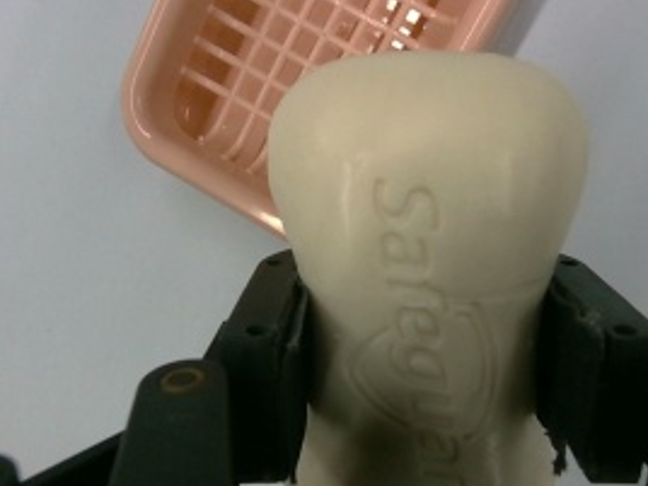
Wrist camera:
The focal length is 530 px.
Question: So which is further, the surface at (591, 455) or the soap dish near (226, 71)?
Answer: The soap dish near (226, 71)

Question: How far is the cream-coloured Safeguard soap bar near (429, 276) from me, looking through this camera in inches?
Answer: 2.9 inches

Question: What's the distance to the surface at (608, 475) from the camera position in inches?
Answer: 2.7 inches

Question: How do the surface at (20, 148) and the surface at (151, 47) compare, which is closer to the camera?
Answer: The surface at (151, 47)

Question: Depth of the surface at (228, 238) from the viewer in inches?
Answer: 7.4 inches

